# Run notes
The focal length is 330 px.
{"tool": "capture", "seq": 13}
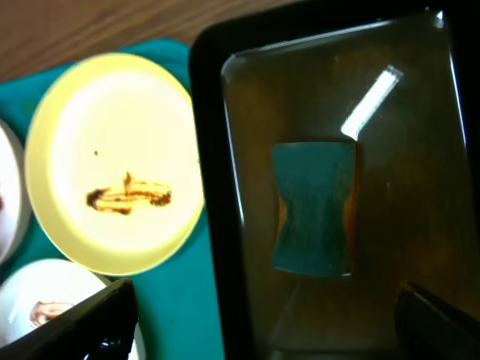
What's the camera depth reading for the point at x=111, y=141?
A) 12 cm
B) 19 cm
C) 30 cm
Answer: C) 30 cm
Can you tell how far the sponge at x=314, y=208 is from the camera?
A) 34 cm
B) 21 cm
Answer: B) 21 cm
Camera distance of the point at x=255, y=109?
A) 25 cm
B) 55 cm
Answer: A) 25 cm
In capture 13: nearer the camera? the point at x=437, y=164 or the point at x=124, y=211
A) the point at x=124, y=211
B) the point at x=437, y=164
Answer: B) the point at x=437, y=164
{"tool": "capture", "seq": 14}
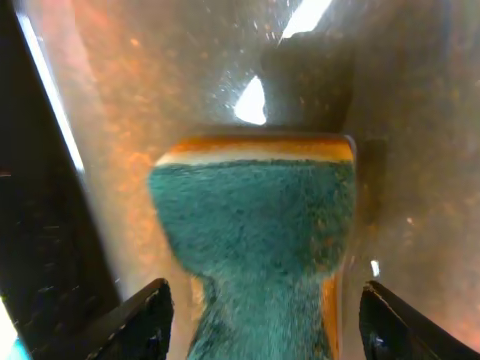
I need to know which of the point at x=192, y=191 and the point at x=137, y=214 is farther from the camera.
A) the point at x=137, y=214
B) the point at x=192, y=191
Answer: A) the point at x=137, y=214
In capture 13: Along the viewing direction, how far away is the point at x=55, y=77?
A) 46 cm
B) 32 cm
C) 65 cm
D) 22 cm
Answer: B) 32 cm
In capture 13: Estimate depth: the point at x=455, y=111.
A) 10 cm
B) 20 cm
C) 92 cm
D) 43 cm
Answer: B) 20 cm
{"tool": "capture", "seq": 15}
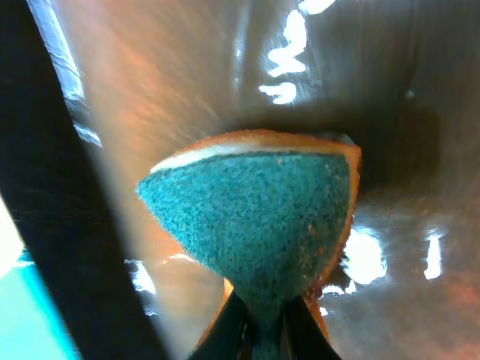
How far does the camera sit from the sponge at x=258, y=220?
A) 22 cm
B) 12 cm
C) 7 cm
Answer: C) 7 cm
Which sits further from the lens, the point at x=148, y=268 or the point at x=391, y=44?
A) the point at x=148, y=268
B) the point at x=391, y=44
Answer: A) the point at x=148, y=268
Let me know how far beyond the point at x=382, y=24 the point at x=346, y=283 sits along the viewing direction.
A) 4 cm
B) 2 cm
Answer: A) 4 cm
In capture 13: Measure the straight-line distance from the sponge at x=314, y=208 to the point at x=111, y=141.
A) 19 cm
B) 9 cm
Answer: A) 19 cm
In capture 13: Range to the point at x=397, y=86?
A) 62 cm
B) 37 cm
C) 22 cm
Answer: C) 22 cm
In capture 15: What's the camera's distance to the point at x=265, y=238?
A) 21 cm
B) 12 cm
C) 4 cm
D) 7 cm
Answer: D) 7 cm
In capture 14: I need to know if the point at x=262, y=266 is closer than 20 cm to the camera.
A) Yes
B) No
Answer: A) Yes
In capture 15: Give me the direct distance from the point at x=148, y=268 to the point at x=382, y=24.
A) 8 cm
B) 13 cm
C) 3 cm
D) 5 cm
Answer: B) 13 cm
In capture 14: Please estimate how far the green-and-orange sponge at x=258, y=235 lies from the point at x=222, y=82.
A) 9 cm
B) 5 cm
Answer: B) 5 cm
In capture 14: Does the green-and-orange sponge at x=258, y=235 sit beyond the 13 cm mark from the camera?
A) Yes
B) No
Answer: B) No
